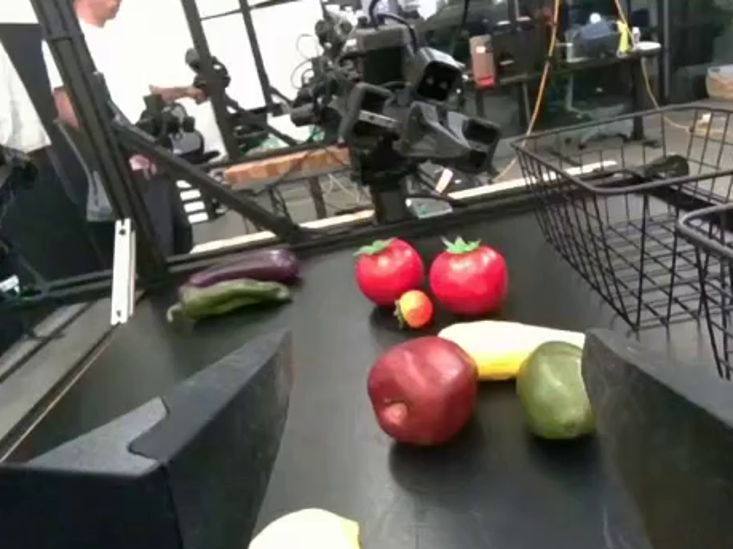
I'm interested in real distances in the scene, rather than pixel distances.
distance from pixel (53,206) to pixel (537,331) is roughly 3.629 m
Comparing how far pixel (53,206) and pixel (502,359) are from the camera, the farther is pixel (53,206).
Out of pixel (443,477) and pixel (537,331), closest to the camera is pixel (443,477).
